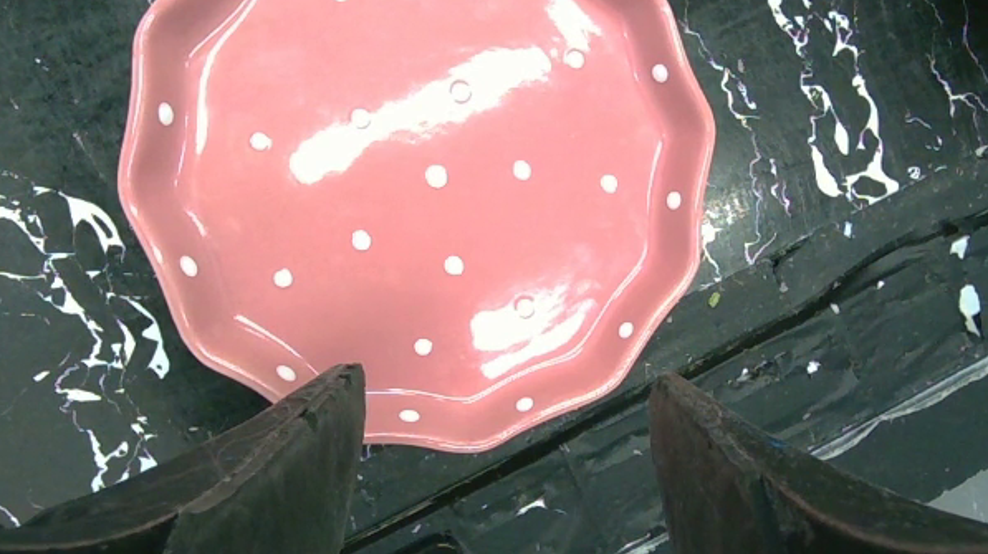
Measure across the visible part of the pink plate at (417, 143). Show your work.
True size ≈ 19.4 cm
Edges: (119, 173), (705, 173)
Size in pixels = 705 − 119 = 586 px
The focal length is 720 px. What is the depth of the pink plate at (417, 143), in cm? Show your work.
Distance = focal length × true size ÷ size in pixels = 720 × 19.4 ÷ 586 = 23.8 cm
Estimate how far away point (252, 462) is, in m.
0.09
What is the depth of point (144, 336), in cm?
28.7
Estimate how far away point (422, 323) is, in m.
0.25
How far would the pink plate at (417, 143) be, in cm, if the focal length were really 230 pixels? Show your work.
Distance = focal length × true size ÷ size in pixels = 230 × 19.4 ÷ 586 = 7.6 cm
